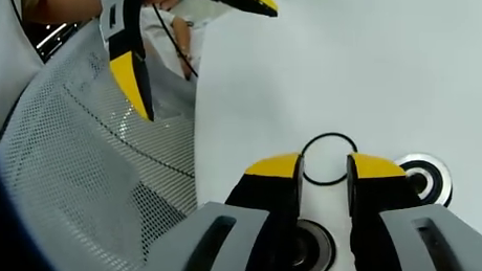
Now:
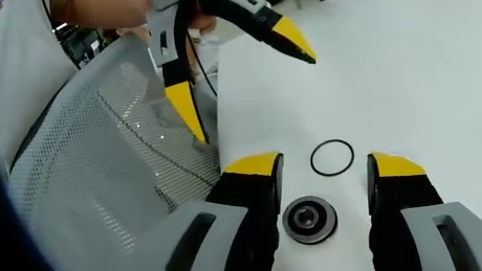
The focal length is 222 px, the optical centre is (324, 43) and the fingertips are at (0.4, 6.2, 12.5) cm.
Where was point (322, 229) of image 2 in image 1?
[315, 266]
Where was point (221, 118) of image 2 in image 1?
[198, 105]
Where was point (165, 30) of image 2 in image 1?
[114, 3]
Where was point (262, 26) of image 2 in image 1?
out of view
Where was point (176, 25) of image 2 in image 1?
out of view
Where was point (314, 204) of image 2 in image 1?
[303, 234]
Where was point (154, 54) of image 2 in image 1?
[104, 31]
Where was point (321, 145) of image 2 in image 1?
[315, 140]
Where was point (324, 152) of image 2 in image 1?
[319, 147]
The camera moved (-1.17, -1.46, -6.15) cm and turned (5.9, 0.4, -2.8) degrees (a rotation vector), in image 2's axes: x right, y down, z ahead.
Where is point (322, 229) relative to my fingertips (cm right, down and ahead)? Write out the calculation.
Same point in image 1: (315, 266)
Lens distortion: too large to triangulate
Depth ≈ 12.1 cm
Right of the camera ≈ -0.1 cm
Down from the camera ≈ 13.8 cm
From the fingertips = (right, down, depth) − fingertips = (-0.1, 13.8, 12.1) − (0.4, 6.2, 12.5) = (-0.5, 7.6, -0.4) cm
Is that point where the fingertips would close? no
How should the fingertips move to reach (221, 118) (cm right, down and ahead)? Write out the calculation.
Same point in image 1: (198, 105)
Lens distortion: too large to triangulate
Depth ≈ 28.8 cm
Right of the camera ≈ -15.2 cm
Down from the camera ≈ 11.1 cm
From the fingertips = (right, down, depth) − fingertips = (-15.2, 11.1, 28.8) − (0.4, 6.2, 12.5) = (-15.6, 4.9, 16.3) cm
Is that point where the fingertips would close? no
